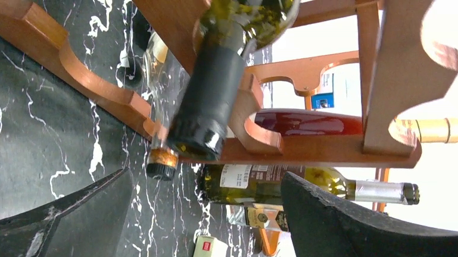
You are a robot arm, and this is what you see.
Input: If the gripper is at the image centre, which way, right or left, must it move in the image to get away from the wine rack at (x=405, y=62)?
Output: Left.
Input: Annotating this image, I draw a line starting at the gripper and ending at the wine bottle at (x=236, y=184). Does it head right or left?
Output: Right.
